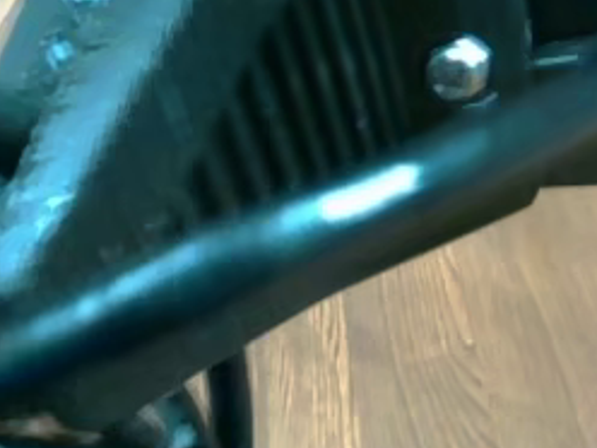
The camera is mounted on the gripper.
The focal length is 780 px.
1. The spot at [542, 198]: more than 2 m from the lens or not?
no
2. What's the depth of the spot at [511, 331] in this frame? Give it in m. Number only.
0.731
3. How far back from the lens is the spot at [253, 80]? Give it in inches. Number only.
2.9
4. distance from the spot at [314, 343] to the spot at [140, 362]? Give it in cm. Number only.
58.4
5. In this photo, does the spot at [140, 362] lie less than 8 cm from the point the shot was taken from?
yes
